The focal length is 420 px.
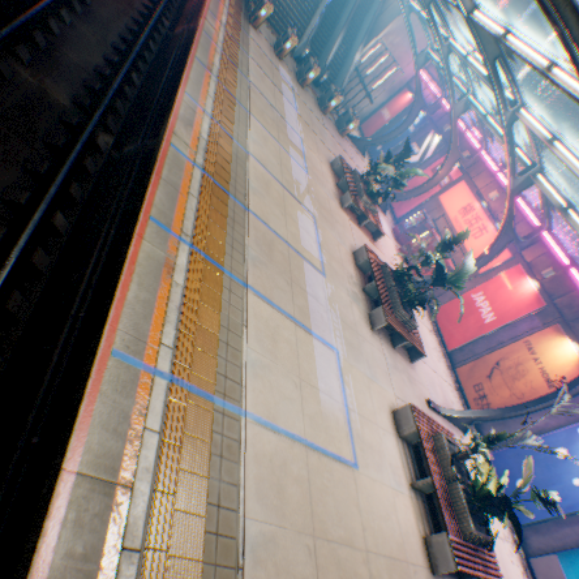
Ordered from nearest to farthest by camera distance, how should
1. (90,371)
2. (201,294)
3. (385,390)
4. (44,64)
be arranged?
(90,371), (201,294), (44,64), (385,390)

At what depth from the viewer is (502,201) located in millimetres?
21715

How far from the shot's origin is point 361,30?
3405 cm

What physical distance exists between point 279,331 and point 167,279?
2.81 meters

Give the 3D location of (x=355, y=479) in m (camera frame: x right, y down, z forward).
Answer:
(1.32, 3.82, 8.08)

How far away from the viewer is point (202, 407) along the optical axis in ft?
19.8

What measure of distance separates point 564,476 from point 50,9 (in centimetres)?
2006

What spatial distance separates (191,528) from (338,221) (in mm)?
13774

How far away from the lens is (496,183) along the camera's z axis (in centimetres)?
2269

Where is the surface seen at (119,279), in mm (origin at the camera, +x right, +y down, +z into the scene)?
(-2544, -122, 6241)

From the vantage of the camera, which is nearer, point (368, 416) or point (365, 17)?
point (368, 416)

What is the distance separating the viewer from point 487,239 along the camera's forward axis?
2077 centimetres

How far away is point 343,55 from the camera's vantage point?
3296 centimetres

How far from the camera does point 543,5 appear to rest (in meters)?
6.20

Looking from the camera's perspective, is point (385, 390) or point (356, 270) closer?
point (385, 390)

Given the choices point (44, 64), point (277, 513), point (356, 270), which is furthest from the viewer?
point (356, 270)

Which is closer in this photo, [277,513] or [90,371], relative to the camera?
[90,371]

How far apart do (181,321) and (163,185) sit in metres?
3.22

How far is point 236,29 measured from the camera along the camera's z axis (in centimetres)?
2048

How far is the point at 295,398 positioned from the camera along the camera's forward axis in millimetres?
7969

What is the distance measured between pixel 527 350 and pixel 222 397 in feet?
48.1

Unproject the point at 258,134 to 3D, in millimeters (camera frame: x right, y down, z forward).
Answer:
(-1058, -5213, 14787)

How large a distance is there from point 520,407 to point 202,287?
12.4 m
